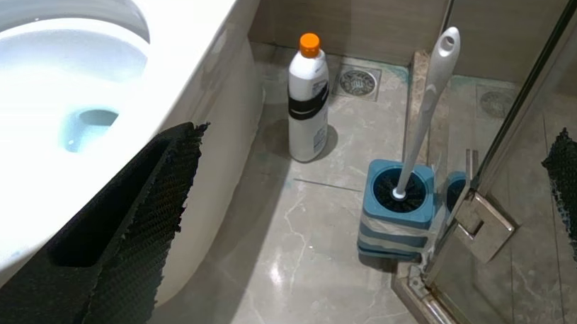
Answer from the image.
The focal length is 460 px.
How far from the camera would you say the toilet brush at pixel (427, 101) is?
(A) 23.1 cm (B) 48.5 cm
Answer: B
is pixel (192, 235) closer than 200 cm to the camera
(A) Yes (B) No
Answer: A
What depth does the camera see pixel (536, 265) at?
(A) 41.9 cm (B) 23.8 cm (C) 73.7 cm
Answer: A
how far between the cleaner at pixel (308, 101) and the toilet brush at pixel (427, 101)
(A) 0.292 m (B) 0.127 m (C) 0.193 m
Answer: A
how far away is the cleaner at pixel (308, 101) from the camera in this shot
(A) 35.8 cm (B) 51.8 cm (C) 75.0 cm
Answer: C
